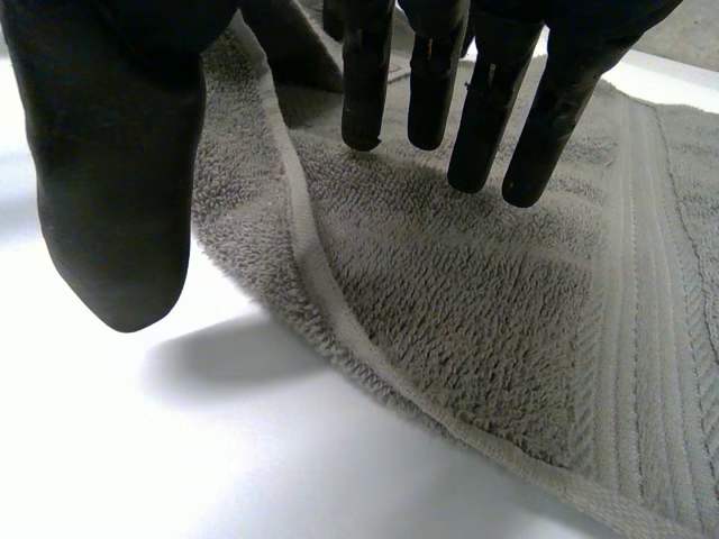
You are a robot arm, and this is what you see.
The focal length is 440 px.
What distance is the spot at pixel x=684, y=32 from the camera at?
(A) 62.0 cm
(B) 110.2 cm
(A) 62.0 cm

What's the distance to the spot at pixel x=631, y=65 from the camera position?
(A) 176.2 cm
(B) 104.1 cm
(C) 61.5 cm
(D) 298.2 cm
(C) 61.5 cm

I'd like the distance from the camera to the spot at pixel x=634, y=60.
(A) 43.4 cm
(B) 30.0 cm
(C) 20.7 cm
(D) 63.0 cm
(D) 63.0 cm

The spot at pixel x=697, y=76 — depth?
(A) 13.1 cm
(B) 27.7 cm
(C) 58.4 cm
(C) 58.4 cm

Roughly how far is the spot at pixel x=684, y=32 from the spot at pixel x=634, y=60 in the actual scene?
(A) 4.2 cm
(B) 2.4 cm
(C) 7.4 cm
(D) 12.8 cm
(C) 7.4 cm

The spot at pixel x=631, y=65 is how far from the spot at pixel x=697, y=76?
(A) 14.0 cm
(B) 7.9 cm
(B) 7.9 cm

